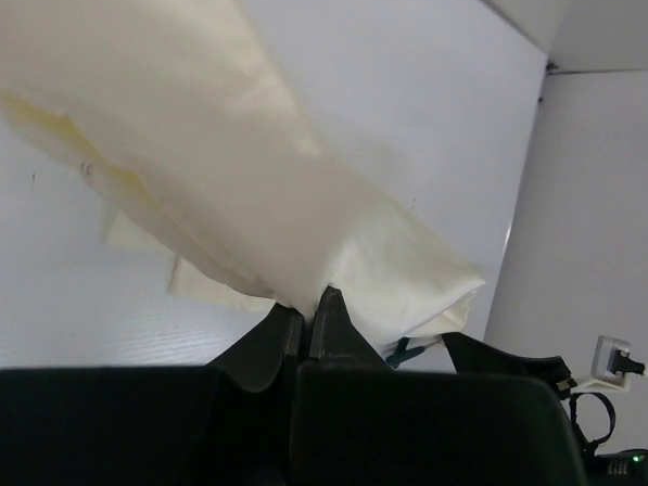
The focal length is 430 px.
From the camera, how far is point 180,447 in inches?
1.36

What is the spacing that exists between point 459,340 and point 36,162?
1.375 feet

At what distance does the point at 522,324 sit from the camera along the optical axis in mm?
826

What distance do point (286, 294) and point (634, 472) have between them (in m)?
0.362

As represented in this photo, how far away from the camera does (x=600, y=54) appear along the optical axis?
2.218ft

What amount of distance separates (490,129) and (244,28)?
44.9cm

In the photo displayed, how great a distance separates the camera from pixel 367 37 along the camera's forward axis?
0.465 metres

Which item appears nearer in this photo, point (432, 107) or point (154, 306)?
point (154, 306)

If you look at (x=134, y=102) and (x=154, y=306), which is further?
(x=154, y=306)

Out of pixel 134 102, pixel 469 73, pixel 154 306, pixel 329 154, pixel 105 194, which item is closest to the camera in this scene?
pixel 134 102

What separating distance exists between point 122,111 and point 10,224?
0.114 meters

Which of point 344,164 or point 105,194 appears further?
point 344,164

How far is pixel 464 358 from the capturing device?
45.3 centimetres

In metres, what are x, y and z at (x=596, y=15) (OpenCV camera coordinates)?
(0.361, -0.302, 0.559)

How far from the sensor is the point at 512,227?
849mm

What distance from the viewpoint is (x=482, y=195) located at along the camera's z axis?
2.287ft

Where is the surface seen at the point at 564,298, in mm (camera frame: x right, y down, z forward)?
(443, 103, 772)

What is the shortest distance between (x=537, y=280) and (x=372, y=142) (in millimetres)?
504

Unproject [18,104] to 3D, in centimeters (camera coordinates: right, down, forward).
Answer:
(-19.9, -9.0, 27.9)

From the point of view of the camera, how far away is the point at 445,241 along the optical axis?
0.655m

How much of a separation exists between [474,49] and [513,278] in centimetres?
45.3

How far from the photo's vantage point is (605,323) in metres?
0.722

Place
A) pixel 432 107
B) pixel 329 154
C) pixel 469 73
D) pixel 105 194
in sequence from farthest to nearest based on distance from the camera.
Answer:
pixel 469 73 > pixel 432 107 > pixel 329 154 > pixel 105 194
